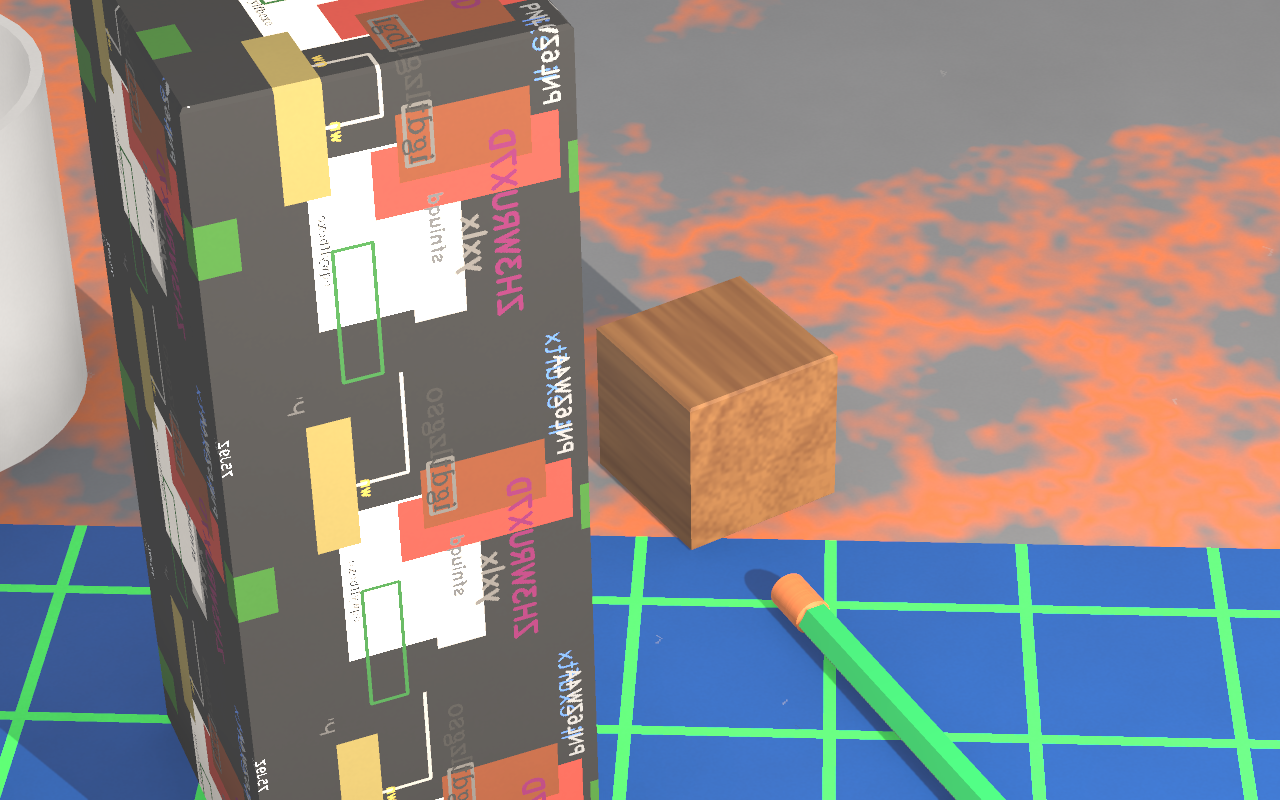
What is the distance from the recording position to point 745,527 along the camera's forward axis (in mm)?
730

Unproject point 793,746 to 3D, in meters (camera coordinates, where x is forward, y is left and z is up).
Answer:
(0.669, -0.033, -0.073)

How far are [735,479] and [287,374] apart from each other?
19.2 cm

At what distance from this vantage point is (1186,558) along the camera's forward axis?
2.360ft

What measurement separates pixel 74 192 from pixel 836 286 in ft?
0.692

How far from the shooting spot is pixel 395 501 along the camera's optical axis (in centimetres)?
57.3

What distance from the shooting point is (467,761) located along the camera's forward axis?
0.615 m

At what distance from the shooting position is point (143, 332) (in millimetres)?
592

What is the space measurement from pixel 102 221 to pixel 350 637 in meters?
0.094

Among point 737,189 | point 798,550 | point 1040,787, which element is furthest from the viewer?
point 737,189

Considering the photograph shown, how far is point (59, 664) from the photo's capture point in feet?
2.281

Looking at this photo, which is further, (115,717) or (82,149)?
(82,149)

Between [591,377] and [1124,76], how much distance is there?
0.210 meters

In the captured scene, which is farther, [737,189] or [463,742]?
[737,189]

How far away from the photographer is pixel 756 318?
73.0 cm

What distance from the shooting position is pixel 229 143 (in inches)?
20.41

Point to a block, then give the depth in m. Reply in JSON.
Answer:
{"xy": [717, 411], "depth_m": 0.706}

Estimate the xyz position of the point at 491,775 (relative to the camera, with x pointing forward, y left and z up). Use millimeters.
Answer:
(619, 29, -74)
